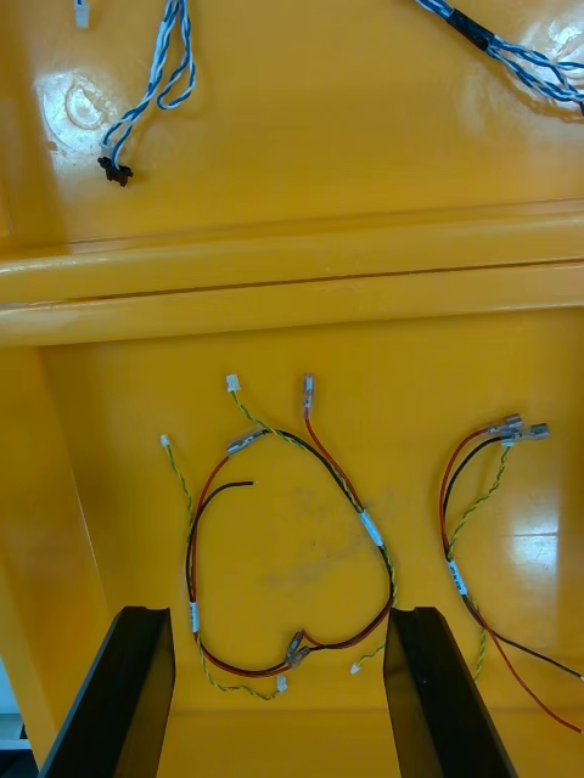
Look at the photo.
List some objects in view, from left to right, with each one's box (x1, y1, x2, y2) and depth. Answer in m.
1. blue and white twisted cable: [101, 0, 196, 171]; 0.208 m
2. red and black wire harness: [185, 415, 394, 678]; 0.296 m
3. blue and white twisted cable: [416, 0, 584, 114]; 0.194 m
4. red and black wire harness: [439, 423, 584, 734]; 0.247 m

